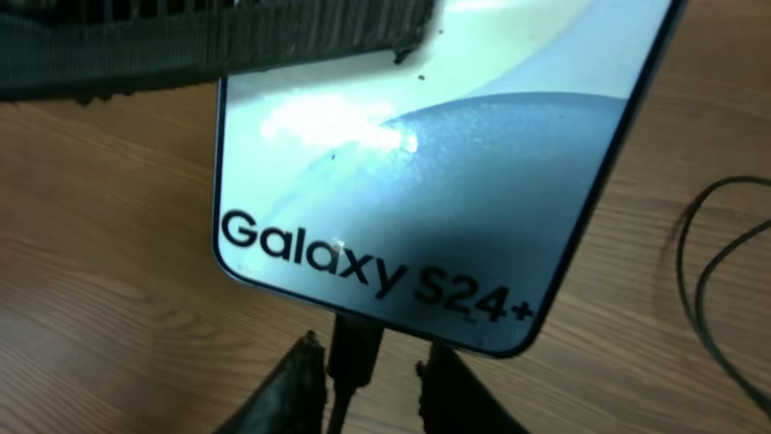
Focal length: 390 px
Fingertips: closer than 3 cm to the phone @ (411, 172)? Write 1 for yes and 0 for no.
0

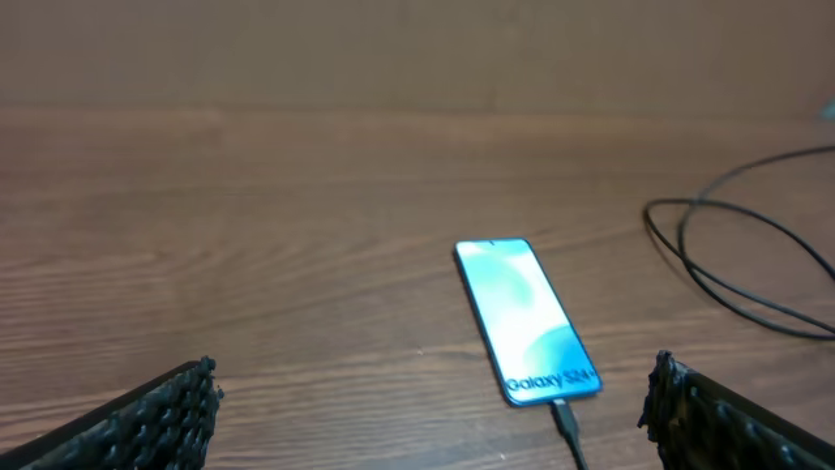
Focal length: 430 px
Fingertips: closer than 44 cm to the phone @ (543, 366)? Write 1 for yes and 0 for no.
1

